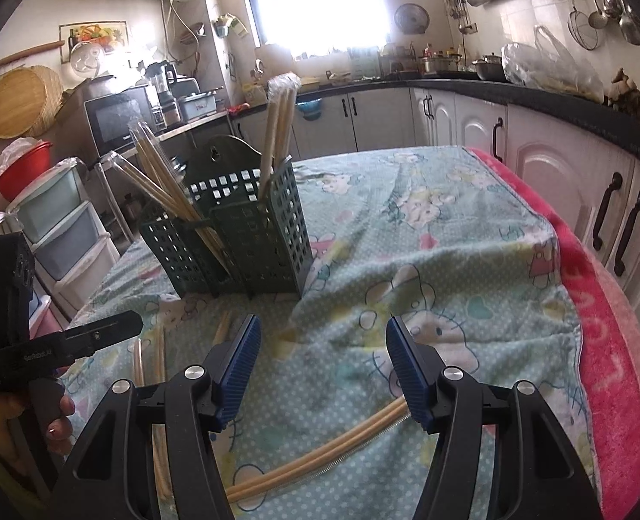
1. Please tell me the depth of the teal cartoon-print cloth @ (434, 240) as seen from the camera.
That's 282 millimeters.
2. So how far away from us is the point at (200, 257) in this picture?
I'd estimate 261 millimeters.
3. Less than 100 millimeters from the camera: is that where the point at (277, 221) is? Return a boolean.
false
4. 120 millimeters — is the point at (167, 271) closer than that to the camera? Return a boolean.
false
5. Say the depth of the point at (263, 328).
It's roughly 237 millimeters from the lens.
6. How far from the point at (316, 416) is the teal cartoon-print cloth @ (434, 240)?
Somewhere around 223 millimeters.
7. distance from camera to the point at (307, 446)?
The depth is 141 millimeters.
